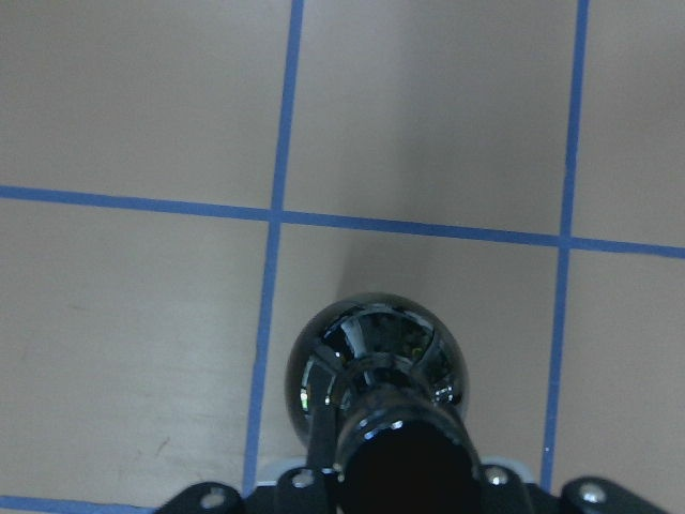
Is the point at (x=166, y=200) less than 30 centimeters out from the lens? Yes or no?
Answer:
no
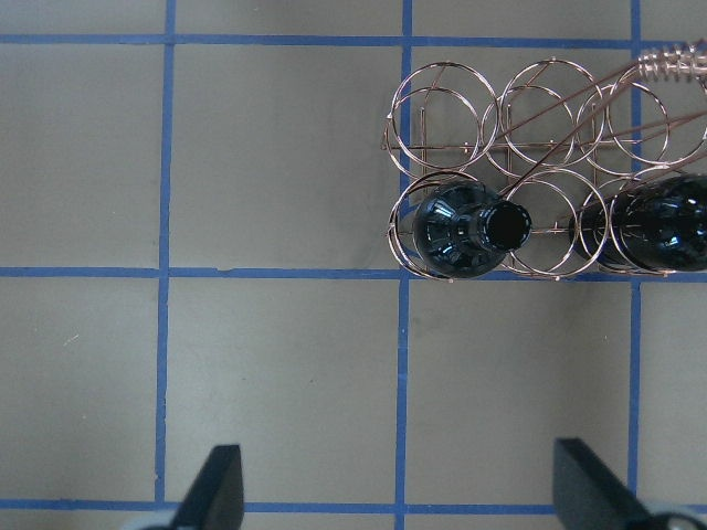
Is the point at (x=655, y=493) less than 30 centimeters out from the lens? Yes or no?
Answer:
no
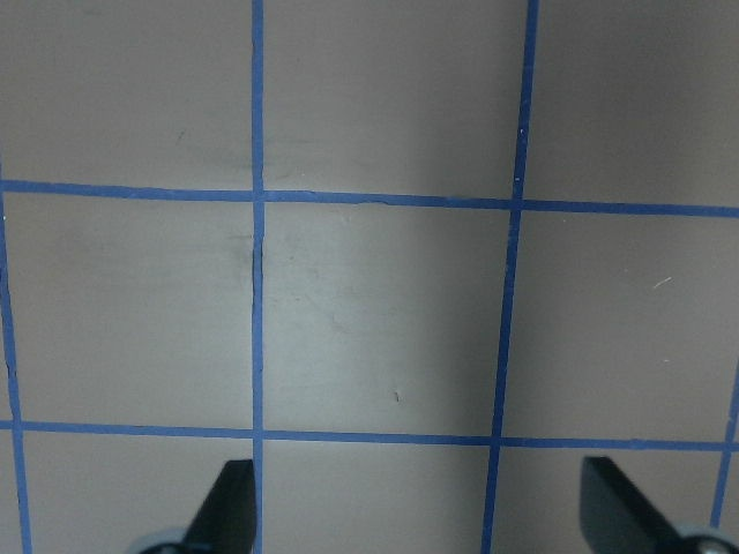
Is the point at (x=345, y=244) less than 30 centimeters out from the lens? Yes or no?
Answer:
no
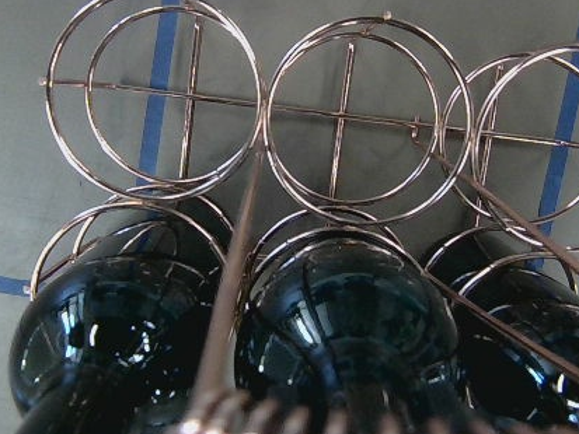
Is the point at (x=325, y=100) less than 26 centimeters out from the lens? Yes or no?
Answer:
no
